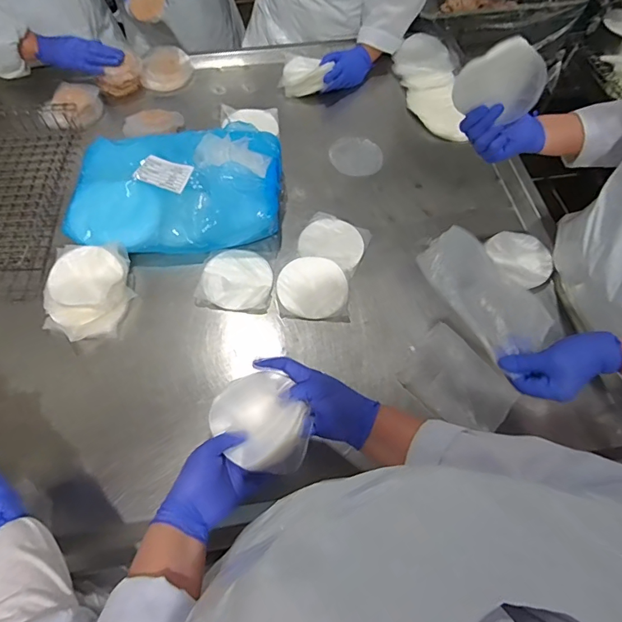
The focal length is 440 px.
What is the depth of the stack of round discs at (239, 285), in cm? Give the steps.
Endpoints: (198, 281), (273, 281)
True size: about 13.6 cm
Size in the image = 273 - 198 = 75 px
Depth = focal length * true size / size in the image = 440 * 13.6 / 75 = 79.8 cm
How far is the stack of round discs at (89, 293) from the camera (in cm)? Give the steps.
Endpoints: (89, 246), (89, 339)
True size: about 16.5 cm
Size in the image = 339 - 246 = 93 px
Depth = focal length * true size / size in the image = 440 * 16.5 / 93 = 78.1 cm
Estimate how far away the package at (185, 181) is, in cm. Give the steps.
Endpoints: (65, 211), (281, 186)
True size: about 41.3 cm
Size in the image = sqrt((281 - 65)^2 + (211 - 186)^2) = 217 px
Depth = focal length * true size / size in the image = 440 * 41.3 / 217 = 83.7 cm
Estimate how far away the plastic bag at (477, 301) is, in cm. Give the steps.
Endpoints: (439, 235), (536, 350)
True size: about 21.7 cm
Size in the image = sqrt((536 - 439)^2 + (350 - 235)^2) = 150 px
Depth = focal length * true size / size in the image = 440 * 21.7 / 150 = 63.7 cm
